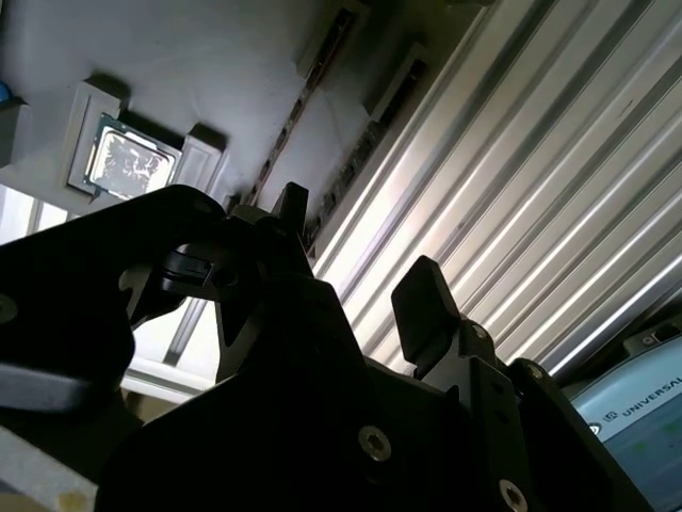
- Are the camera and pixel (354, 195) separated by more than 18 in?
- Nope.
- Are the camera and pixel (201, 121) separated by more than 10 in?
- Nope.
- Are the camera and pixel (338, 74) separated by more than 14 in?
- Nope.
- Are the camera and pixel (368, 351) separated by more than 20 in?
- Nope.
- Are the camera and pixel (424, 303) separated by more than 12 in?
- Nope.
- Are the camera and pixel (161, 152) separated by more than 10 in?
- Nope.
